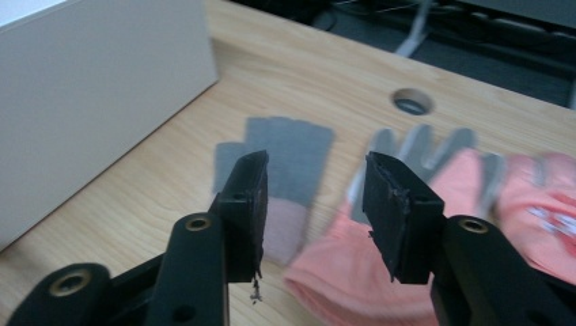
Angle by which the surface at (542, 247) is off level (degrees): 22 deg
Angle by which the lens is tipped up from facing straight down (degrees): 38 deg
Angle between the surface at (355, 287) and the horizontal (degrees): 12 deg
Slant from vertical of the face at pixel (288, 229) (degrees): 62 deg
